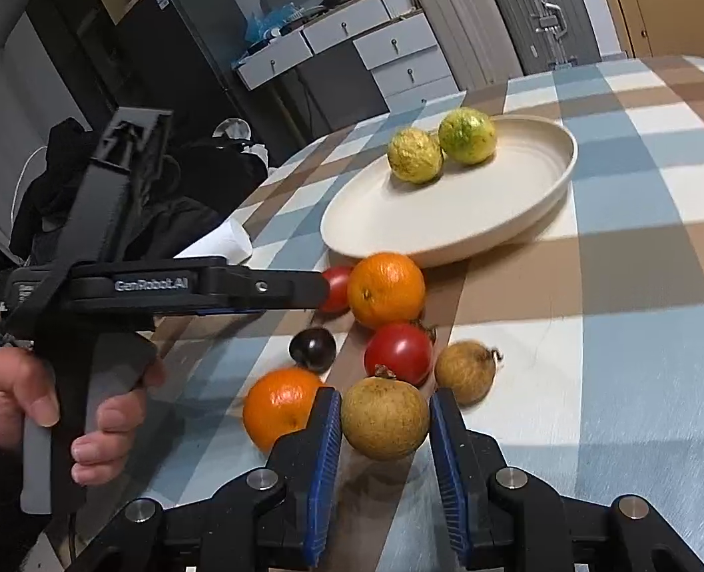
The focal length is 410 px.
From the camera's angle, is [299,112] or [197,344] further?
[299,112]

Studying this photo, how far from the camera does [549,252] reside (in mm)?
206

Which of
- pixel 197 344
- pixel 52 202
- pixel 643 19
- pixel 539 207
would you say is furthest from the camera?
pixel 643 19

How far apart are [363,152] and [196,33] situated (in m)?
1.877

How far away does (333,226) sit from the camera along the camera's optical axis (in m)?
0.316

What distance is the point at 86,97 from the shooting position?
2.262 m

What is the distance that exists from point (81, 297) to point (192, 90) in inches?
88.93

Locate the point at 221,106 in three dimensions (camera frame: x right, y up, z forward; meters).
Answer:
(-0.718, 0.972, 1.984)

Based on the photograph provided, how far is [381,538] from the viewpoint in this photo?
0.132 metres

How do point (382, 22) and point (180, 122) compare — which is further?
point (180, 122)

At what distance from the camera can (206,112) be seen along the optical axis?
2.043 m

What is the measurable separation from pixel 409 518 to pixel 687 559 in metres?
0.110

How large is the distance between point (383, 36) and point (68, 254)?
1791 mm

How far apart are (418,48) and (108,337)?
1784 mm

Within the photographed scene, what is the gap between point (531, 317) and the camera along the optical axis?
0.179 meters

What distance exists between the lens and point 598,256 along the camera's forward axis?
0.185 m

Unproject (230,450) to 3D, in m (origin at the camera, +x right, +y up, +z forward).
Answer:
(-0.070, -0.092, 0.210)

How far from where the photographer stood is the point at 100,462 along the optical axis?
0.520 feet

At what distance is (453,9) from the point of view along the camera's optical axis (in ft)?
4.499

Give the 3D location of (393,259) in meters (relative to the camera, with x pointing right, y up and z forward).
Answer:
(0.021, 0.013, 0.206)

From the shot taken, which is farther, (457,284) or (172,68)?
(172,68)

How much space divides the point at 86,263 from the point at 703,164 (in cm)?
36.1

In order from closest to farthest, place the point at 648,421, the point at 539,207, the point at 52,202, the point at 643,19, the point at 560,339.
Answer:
1. the point at 648,421
2. the point at 560,339
3. the point at 539,207
4. the point at 52,202
5. the point at 643,19
